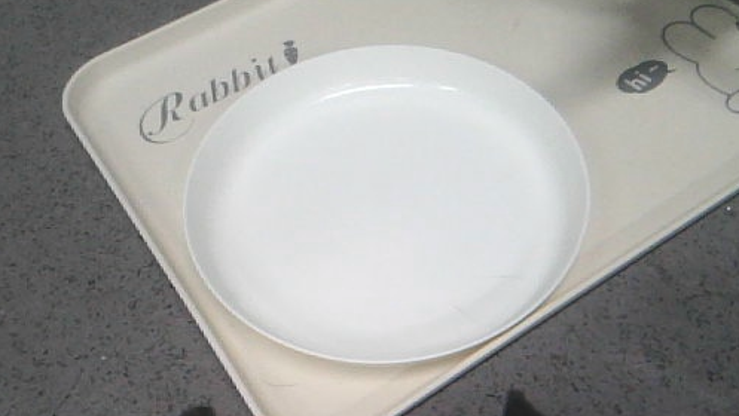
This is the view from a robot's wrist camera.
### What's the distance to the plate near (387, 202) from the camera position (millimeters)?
351

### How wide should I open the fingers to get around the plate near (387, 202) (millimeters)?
183

